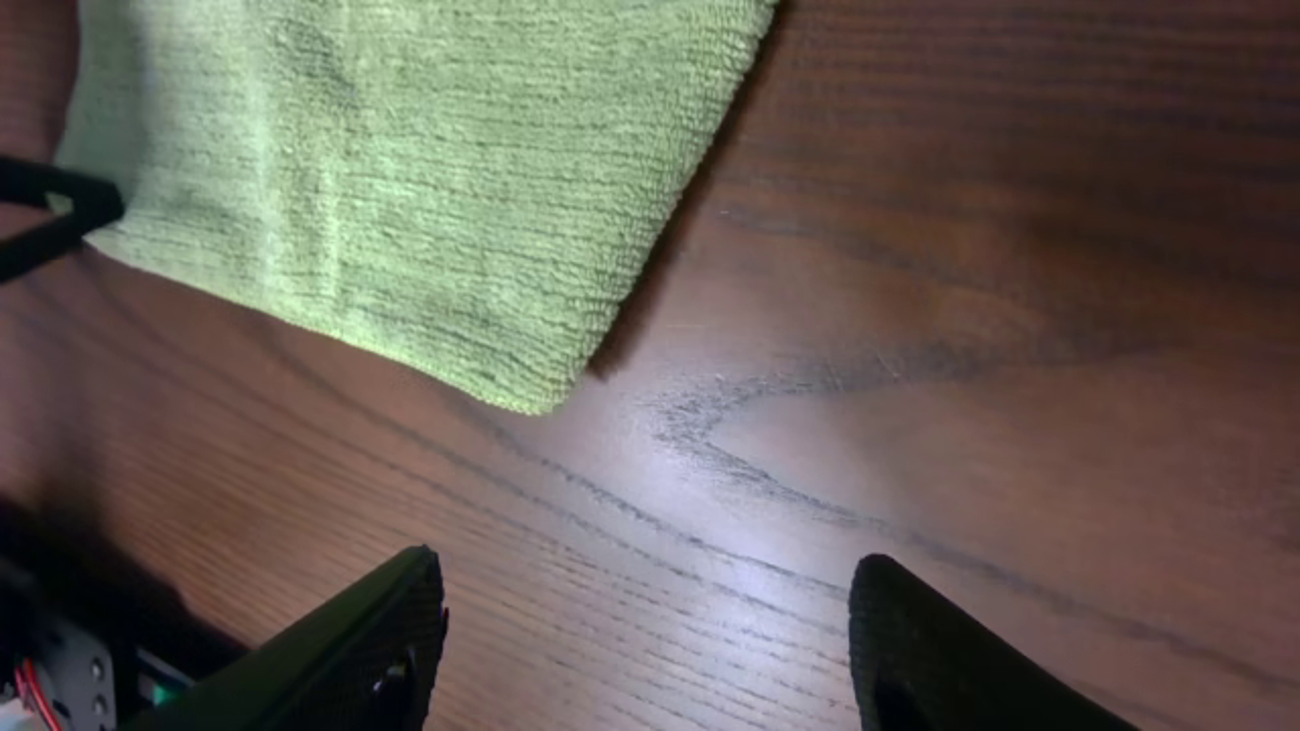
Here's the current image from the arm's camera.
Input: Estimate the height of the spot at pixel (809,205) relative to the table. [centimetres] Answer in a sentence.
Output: It's 0.0 cm up.
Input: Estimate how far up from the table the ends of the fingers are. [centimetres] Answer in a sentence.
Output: The tips are 8.4 cm up.
